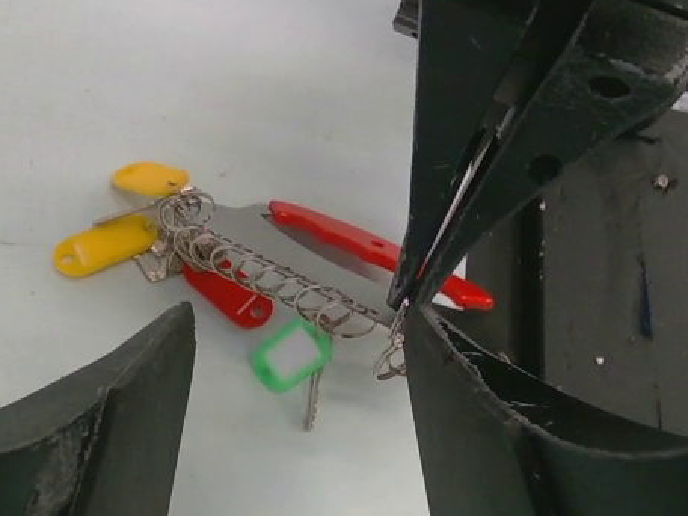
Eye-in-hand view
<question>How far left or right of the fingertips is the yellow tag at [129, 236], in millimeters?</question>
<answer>Left by 80 mm.</answer>
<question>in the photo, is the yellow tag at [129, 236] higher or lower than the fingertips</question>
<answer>Higher.</answer>
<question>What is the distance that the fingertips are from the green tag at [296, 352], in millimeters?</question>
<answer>Approx. 110 mm.</answer>
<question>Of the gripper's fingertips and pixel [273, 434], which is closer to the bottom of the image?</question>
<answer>Pixel [273, 434].</answer>
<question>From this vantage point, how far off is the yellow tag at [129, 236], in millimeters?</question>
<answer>Approx. 276 mm.</answer>
